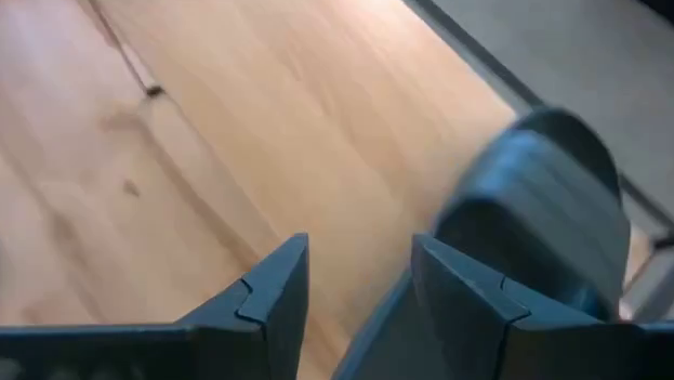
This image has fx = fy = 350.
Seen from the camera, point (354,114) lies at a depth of 41 centimeters.
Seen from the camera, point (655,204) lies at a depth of 145 centimeters.
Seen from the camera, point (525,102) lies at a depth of 154 centimeters.
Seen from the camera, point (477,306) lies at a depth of 7 centimeters.
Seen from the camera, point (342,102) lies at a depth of 41 centimeters.
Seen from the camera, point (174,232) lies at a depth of 33 centimeters.
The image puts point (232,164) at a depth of 37 centimeters.
